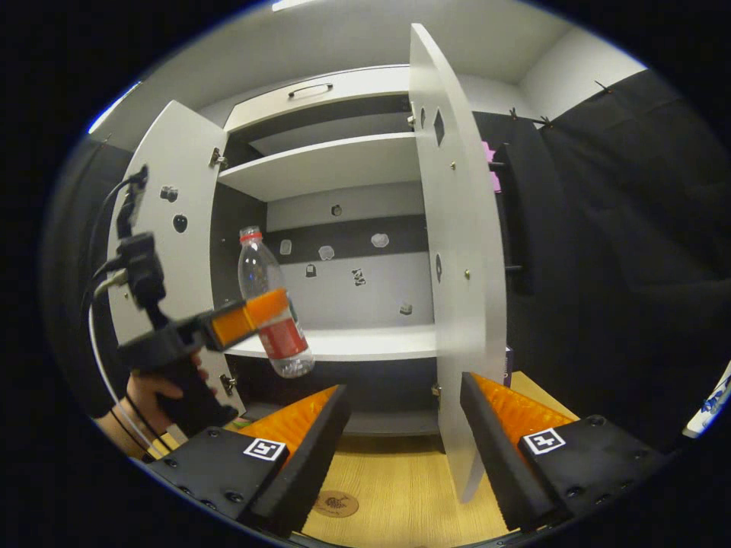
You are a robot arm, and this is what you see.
Can you measure the spot at pixel (203, 236) to the spot at pixel (534, 148)? (in mm) Approximately 1445 mm.
please estimate depth for the spot at pixel (299, 235)
(in mm) Approximately 838 mm.
Depth ordering question: the spot at pixel (310, 324) in front of the spot at pixel (470, 122) relative to the camera? Nope.
Between the spot at pixel (203, 236) and the spot at pixel (454, 320), which is further from where the shot was taken? The spot at pixel (203, 236).
From this vantage point, how far off is the spot at pixel (532, 372)? (in mm) Approximately 834 mm.
